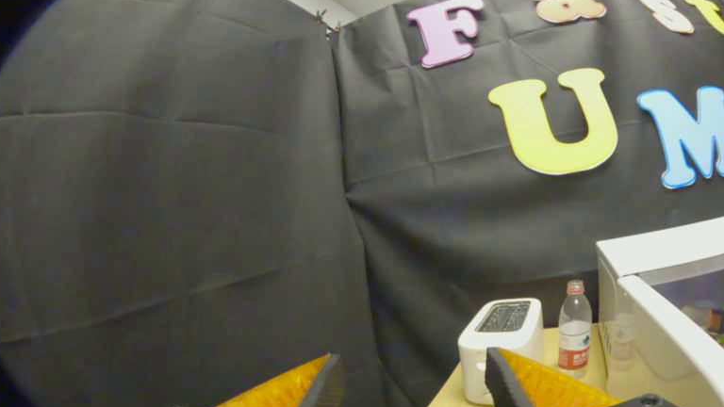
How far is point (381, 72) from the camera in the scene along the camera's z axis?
3.264 ft

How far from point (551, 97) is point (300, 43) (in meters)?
0.905

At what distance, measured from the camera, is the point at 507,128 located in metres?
0.733

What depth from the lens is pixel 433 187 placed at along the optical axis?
0.836m

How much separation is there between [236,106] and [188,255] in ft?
1.510

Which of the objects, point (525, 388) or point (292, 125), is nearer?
point (525, 388)

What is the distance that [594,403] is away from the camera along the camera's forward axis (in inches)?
2.28

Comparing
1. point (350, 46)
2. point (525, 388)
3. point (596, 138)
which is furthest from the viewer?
point (350, 46)

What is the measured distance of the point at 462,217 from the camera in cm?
78.9

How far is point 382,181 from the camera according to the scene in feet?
3.021

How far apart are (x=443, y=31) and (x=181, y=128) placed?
910mm

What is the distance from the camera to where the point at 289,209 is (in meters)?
0.788

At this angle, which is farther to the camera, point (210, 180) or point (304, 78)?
point (304, 78)

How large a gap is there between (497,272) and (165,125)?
939 mm

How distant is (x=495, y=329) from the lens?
0.451m

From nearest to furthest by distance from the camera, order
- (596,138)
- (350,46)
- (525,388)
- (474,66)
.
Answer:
(525,388) → (596,138) → (474,66) → (350,46)

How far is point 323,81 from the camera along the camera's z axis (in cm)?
103.2

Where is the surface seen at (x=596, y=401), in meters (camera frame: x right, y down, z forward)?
(0.079, 0.080, 0.059)

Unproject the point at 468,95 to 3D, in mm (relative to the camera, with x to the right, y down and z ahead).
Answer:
(307, -373, 809)

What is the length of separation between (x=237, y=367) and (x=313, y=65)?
1.105 m

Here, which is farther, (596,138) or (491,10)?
(491,10)

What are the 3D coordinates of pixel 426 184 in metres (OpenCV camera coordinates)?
(0.184, -0.064, 0.848)

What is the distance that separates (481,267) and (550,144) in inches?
16.60
